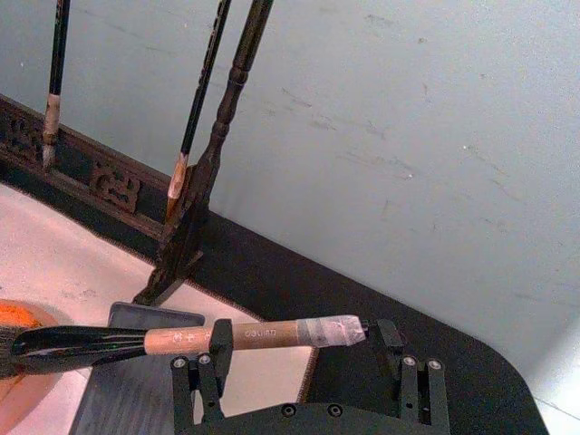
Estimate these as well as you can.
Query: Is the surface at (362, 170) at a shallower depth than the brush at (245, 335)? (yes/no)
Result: No
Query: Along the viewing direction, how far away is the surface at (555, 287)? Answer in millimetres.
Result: Roughly 408 mm
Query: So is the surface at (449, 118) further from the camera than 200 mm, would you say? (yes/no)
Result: Yes
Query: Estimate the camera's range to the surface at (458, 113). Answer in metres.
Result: Roughly 0.374 m
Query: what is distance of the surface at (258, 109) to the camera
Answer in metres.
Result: Roughly 0.431 m
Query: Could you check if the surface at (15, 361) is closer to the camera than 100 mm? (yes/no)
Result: No
